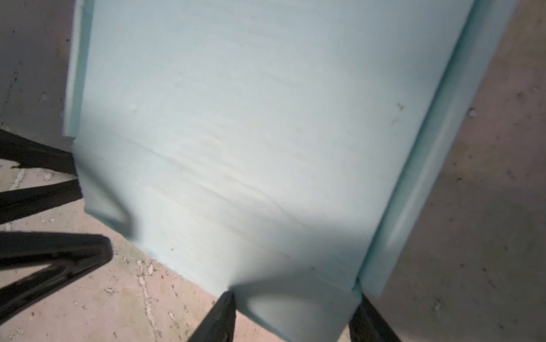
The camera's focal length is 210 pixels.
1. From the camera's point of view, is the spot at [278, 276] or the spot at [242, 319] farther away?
spot at [242, 319]
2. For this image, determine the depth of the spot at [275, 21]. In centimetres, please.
7.0
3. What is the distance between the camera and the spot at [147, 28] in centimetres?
8.9
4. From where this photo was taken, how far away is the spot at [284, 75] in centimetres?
7.0
